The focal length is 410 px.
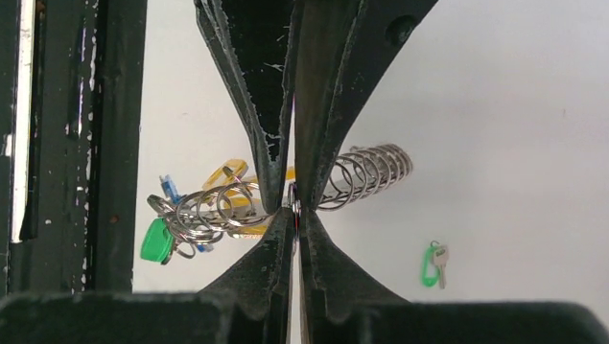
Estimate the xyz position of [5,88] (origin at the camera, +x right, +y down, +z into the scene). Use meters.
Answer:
(-0.251, -0.070, 0.340)

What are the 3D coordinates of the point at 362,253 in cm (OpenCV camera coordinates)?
(6.4, 9.1, 46.1)

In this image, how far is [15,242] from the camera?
0.351 m

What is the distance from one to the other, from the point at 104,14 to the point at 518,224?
0.529 meters

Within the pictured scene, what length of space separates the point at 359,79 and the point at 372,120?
1.160ft

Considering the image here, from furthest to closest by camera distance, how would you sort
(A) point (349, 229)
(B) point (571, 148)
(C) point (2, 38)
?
(B) point (571, 148) → (A) point (349, 229) → (C) point (2, 38)

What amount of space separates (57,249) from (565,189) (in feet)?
1.984

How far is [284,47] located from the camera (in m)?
0.099

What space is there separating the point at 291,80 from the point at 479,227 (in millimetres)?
467

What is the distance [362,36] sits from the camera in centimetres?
9.9

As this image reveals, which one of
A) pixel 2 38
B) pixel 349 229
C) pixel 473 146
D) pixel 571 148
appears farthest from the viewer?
pixel 571 148

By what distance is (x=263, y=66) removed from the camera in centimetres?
10.2

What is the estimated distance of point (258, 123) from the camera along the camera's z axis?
0.116 meters

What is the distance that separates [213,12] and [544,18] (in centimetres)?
57.0

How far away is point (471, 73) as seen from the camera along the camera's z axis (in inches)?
19.51

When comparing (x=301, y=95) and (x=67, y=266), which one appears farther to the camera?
(x=67, y=266)

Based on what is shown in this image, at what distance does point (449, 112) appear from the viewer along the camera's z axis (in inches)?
19.24

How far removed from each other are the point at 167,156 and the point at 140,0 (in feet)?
0.480

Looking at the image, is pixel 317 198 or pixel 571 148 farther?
pixel 571 148

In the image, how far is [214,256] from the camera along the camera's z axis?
0.410m

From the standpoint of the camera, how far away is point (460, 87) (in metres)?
0.492

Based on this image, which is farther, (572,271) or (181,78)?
(572,271)

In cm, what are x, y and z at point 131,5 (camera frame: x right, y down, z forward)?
(-15.9, -15.4, 37.4)
